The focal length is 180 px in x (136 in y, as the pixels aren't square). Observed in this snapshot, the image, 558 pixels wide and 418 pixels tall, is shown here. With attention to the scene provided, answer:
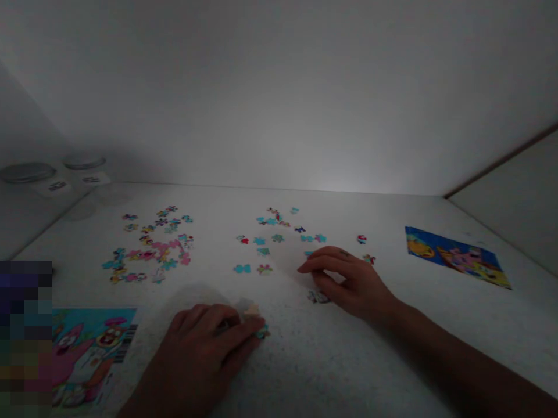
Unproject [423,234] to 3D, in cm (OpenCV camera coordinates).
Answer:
(30.3, 7.3, 43.0)

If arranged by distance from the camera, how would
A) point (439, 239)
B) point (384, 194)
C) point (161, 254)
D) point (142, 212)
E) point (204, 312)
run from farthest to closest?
point (384, 194) → point (439, 239) → point (142, 212) → point (161, 254) → point (204, 312)

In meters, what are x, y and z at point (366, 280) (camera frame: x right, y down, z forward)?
(0.096, 0.107, 0.219)

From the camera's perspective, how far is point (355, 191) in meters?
0.48

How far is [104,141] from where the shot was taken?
0.875ft

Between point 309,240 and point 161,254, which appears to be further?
point 309,240

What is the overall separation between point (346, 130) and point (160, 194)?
0.47 meters

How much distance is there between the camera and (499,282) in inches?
14.31

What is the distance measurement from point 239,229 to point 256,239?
41 millimetres

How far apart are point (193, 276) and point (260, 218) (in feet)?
0.59

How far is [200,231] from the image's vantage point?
318mm

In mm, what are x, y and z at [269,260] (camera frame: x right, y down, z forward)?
(-18, 112, 300)

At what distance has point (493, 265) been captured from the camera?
390mm

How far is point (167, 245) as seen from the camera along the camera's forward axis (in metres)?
0.28

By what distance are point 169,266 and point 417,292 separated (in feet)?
1.31

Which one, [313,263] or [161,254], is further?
[161,254]

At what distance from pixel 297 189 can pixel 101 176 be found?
14.98 inches

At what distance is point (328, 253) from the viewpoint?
0.782ft

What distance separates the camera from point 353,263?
23.0 centimetres

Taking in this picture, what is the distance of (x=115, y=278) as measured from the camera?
0.23 meters

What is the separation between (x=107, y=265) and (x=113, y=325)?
0.335ft

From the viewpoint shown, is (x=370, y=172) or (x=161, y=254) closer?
(x=161, y=254)

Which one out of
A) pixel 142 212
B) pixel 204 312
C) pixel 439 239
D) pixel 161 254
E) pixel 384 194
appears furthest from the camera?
pixel 384 194
